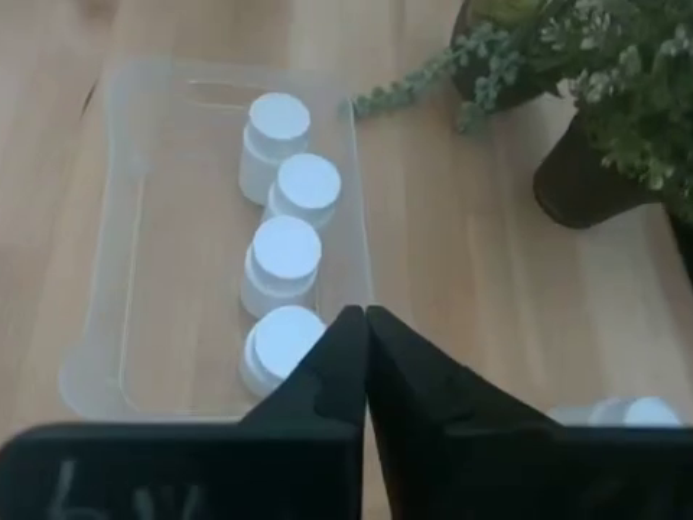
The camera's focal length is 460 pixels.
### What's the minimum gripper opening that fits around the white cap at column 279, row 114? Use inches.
1.4

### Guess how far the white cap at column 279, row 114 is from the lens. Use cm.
26.5

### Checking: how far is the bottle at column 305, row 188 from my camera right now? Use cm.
24.7

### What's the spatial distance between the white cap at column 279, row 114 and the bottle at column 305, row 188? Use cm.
5.1

